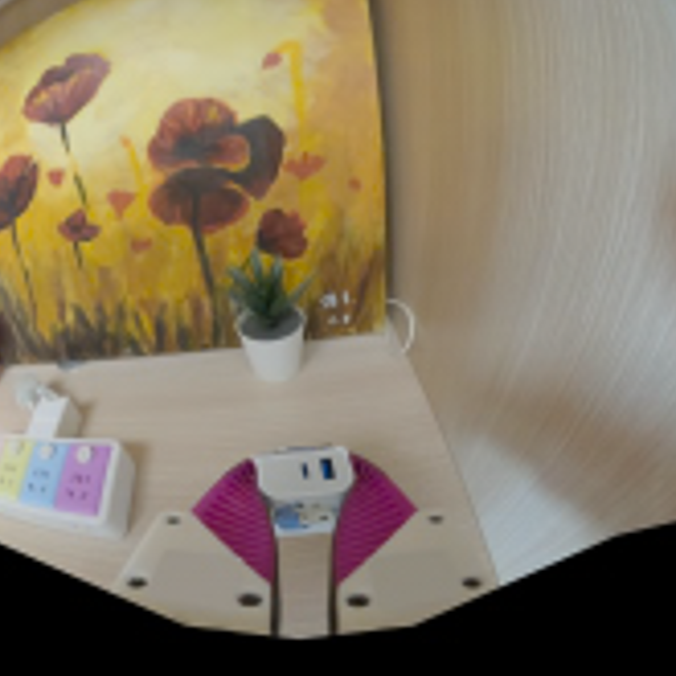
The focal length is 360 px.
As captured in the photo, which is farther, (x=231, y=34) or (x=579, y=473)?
(x=231, y=34)

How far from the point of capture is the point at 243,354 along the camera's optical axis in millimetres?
354

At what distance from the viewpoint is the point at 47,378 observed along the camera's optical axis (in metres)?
0.312

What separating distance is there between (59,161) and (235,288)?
22.0 cm

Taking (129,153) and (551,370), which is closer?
(551,370)

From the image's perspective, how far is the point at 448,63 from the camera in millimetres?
163

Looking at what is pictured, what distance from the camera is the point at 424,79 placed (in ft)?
0.657

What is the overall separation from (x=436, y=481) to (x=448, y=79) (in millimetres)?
277

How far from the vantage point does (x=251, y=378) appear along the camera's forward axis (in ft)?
1.078

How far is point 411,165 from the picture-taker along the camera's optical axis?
0.263 meters

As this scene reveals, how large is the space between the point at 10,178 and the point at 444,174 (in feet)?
1.328

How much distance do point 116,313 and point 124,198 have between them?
11.7cm

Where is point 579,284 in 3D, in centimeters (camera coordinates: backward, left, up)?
(-12.0, -10.0, 1.9)

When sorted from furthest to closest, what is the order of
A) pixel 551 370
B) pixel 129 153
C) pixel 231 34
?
pixel 129 153
pixel 231 34
pixel 551 370

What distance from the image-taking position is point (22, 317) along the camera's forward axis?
0.288 metres

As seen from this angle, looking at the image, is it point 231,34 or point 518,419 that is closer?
point 518,419

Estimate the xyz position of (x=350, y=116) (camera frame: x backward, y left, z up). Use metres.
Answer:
(-0.262, -0.015, 0.185)

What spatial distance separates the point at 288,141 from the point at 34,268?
0.291 meters

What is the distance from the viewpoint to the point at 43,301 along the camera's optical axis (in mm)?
286

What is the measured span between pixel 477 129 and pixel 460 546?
0.195 m

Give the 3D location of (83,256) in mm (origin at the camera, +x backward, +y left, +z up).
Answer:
(-275, 242, 76)

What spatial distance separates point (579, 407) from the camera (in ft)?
0.411

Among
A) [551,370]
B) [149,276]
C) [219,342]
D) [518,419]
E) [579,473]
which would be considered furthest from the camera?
[219,342]
